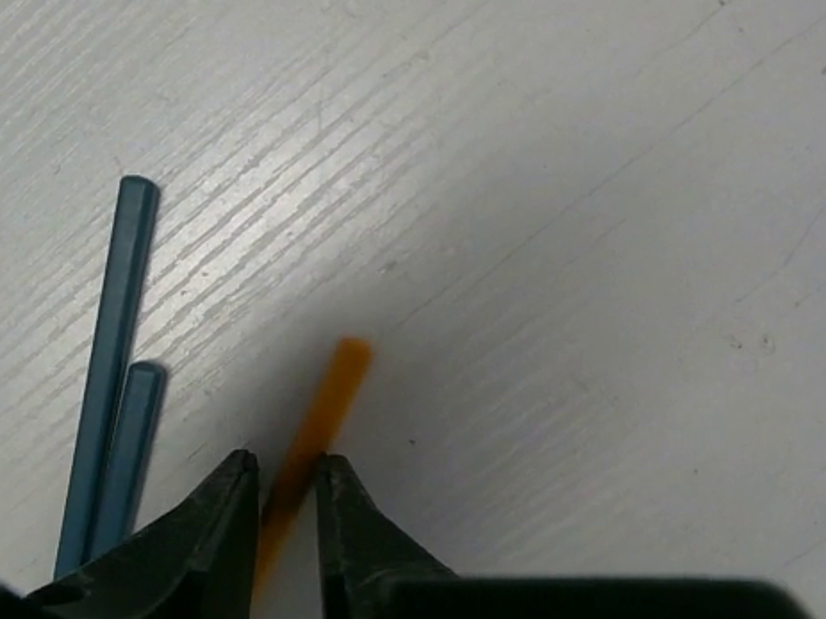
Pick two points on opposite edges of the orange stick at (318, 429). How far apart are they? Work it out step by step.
Physical size: about 5.4 cm
Endpoints: (257, 562), (361, 338)
Size in pixels = sqrt((361 - 257)^2 + (562 - 338)^2) = 247 px
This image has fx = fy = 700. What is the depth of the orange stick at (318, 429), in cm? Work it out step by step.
Distance from the camera = focal length * physical size / size in pixels = 700 * 5.4 / 247 = 15.3 cm
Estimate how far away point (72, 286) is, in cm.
14.5
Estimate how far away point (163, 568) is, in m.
0.089
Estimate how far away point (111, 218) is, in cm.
14.3
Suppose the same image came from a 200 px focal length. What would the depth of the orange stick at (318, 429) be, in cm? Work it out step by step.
Distance from the camera = focal length * physical size / size in pixels = 200 * 5.4 / 247 = 4.4 cm
